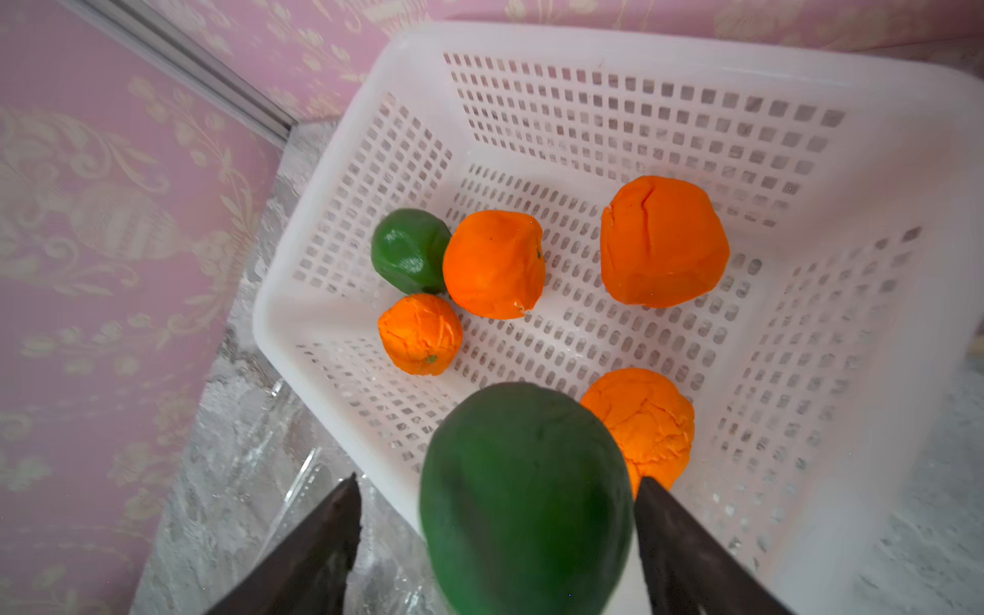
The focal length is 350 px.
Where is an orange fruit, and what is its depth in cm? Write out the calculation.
Pixel: (422, 331)
Endpoints: (401, 299), (444, 371)
Size in the image = sqrt((444 - 401)^2 + (371 - 299)^2) = 84 px
True size ≈ 6.4 cm
Distance = focal length * true size / size in the image = 350 * 6.4 / 84 = 26.7 cm
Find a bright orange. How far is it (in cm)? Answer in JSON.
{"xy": [664, 242], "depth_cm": 19.5}
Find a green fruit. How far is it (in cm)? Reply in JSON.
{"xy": [524, 481], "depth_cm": 9.0}
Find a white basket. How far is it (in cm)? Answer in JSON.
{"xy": [832, 150], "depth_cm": 15.0}
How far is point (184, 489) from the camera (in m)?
0.431
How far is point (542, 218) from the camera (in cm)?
29.9
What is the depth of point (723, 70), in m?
0.161
